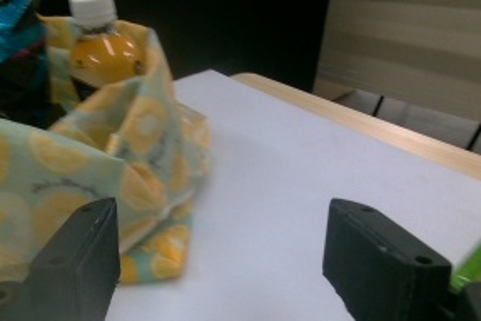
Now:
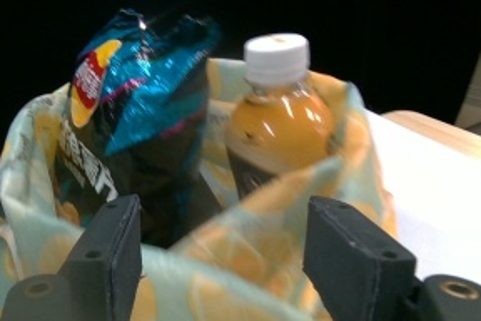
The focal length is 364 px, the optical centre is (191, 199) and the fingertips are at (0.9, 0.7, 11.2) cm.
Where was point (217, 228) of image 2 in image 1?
[62, 124]
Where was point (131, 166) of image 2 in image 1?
out of view
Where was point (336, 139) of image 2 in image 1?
[141, 64]
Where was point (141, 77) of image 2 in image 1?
out of view
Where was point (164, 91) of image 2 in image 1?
[8, 25]
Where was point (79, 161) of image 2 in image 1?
out of view
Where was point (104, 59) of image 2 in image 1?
out of view
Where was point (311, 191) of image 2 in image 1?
[123, 96]
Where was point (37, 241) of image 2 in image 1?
out of view
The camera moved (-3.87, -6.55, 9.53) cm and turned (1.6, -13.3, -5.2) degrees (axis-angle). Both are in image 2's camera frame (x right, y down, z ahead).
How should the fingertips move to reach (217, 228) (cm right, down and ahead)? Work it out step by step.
Match in image 1: (62, 124)
Lens distortion: small
Without the rotation = (62, 124) rotated by (-1.6, 13.3, 5.2) degrees = (158, 131)
Shift in y = 131 - 228 = -97 px
Pixels from centre = 131 - 199 = -68 px
Depth = (focal length * move down - pixels from centre * move ahead) / shift = (364 * (-6.55) - (-68) * 9.53) / (-97) = (-2384.2 - (-648.04)) / (-97) = -1736.16 / (-97) = 17.9 cm
Right of the camera = (x - centre x) * depth / focal length = (217 - 191) * 17.9 / 364 = 1.3 cm
Down from the camera = (y - centre y) * depth / focal length = (228 - 199) * 17.9 / 364 = 1.4 cm
From the fingertips = (right, down, depth) - fingertips = (1.3, 1.4, 17.9) - (0.9, 0.7, 11.2) = (0.4, 0.7, 6.7) cm
Would closing now pinch that exact spot? no
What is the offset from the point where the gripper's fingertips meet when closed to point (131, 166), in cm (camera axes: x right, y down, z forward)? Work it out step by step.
Match in image 1: out of view, so can't triangulate
Depth ~ 17.9 cm
Right of the camera = (x - centre x) * depth / focal length = (131 - 191) * 17.9 / 364 = -3.0 cm
Down from the camera = (y - centre y) * depth / focal length = (166 - 199) * 17.9 / 364 = -1.6 cm
From the fingertips = (right, down, depth) - fingertips = (-3.0, -1.6, 17.9) - (0.9, 0.7, 11.2) = (-3.9, -2.3, 6.7) cm
Would closing now pinch that exact spot? no
